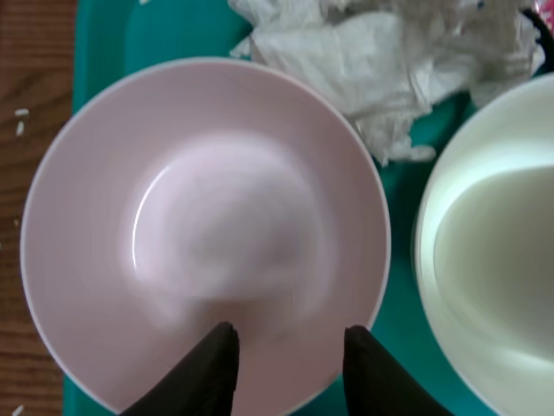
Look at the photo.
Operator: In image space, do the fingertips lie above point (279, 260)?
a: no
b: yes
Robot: a
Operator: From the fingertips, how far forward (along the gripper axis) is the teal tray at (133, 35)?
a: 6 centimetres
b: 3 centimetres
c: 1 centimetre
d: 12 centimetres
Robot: d
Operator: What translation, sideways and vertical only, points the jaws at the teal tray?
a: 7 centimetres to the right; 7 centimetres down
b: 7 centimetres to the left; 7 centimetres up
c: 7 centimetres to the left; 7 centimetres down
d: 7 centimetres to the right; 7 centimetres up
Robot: b
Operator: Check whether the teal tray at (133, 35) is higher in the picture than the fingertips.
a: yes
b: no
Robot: a
